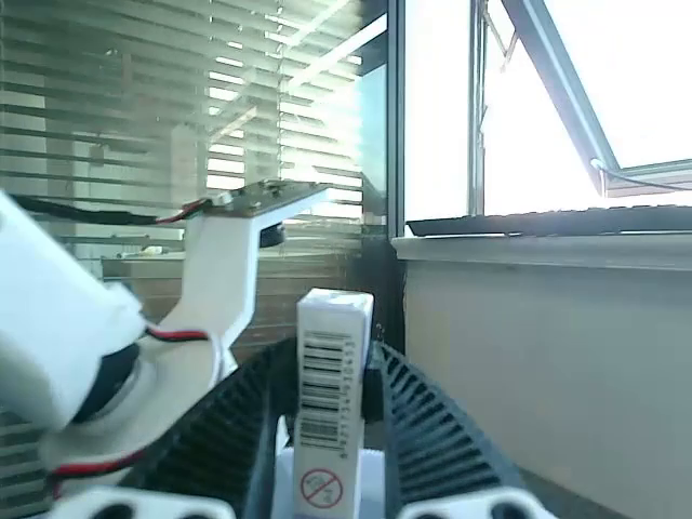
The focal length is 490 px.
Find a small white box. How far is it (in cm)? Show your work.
Location: (330, 400)
Opposite edges: (298, 402), (361, 407)
Apparent span = sqrt((361 - 298)^2 + (407 - 402)^2) = 63 px
Actual span ≈ 1.6 cm
Depth = focal length * actual span / apparent span = 490 * 1.6 / 63 = 12.4 cm
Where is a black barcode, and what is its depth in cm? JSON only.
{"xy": [317, 381], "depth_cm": 11.8}
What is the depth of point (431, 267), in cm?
70.8
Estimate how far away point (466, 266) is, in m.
0.647
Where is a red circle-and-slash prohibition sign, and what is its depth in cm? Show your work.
Location: (319, 489)
Opposite edges: (301, 488), (342, 488)
Apparent span = 342 - 301 = 41 px
Actual span ≈ 1.1 cm
Depth = focal length * actual span / apparent span = 490 * 1.1 / 41 = 13.1 cm
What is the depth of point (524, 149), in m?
0.934
